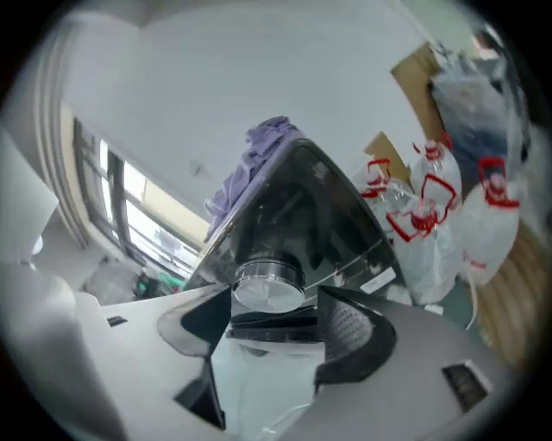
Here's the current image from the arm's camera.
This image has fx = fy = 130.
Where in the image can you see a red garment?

Not in frame

what is distance between the point at (298,187) and the shiny round dial at pixel (269,289)
Roughly is fine.

7 cm

Hey, which is nearer the camera, the point at (294,253) or the point at (176,142)?

The point at (294,253)

I'd like to know which is nearer the camera: the point at (186,204) or the point at (297,222).

The point at (297,222)

